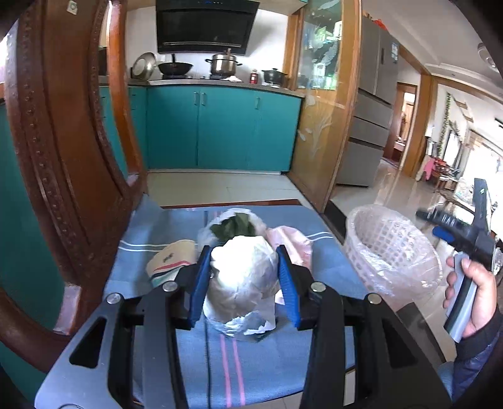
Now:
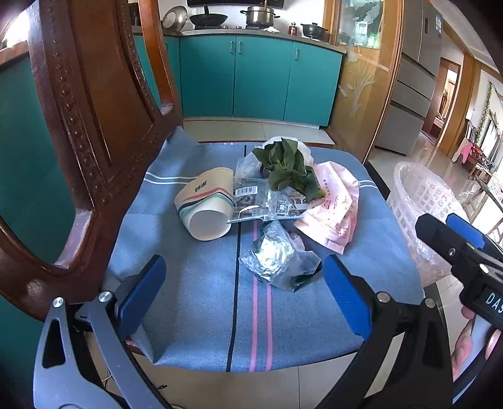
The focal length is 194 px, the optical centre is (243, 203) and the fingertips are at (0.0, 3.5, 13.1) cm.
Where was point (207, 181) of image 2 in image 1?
[173, 253]
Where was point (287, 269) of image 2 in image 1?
[247, 327]
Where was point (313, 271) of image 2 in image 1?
[271, 327]
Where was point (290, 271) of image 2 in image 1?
[250, 328]
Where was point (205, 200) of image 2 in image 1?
[173, 272]
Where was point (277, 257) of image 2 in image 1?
[237, 318]
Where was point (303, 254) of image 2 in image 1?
[259, 315]
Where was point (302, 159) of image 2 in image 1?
[254, 229]
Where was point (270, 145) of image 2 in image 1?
[225, 220]
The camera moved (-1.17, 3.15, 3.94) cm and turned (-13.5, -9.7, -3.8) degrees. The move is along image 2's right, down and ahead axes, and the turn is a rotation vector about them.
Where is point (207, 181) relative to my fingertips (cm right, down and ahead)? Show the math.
In image 1: (173, 253)
Lens distortion: too large to triangulate
Depth by eye ~ 25.0 cm
Right of the camera = (x - centre x) * depth / focal length = (207 - 243) * 25.0 / 194 = -4.6 cm
Down from the camera = (y - centre y) * depth / focal length = (181 - 203) * 25.0 / 194 = -2.8 cm
From the fingertips = (right, down, depth) - fingertips = (-4.6, -2.8, 25.0) - (0.0, 3.5, 13.1) = (-4.6, -6.3, 11.9) cm
Is that point where the fingertips would close? no
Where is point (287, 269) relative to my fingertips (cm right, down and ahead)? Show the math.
In image 1: (247, 327)
Lens distortion: too large to triangulate
Depth by eye ~ 17.3 cm
Right of the camera ~ 4.1 cm
Down from the camera ~ 6.3 cm
From the fingertips = (right, down, depth) - fingertips = (4.1, 6.3, 17.3) - (0.0, 3.5, 13.1) = (4.1, 2.8, 4.2) cm
Is that point where the fingertips would close? no
